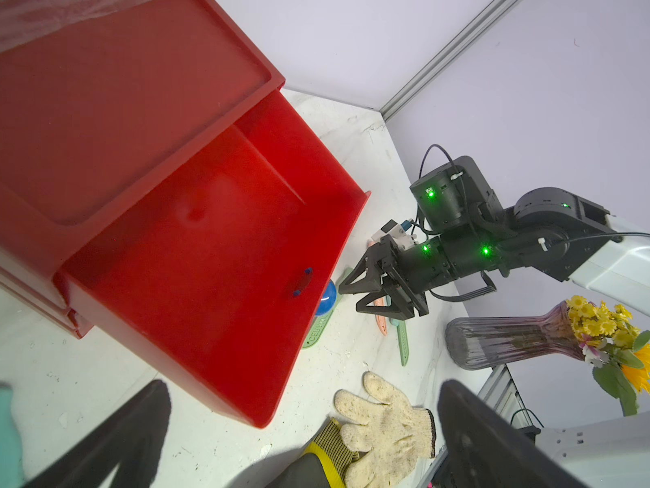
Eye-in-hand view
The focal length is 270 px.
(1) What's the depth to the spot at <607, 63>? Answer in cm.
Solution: 54.5 centimeters
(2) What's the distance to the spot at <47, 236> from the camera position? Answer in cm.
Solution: 9.1 centimeters
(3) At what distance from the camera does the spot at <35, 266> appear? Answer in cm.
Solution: 9.0 centimeters
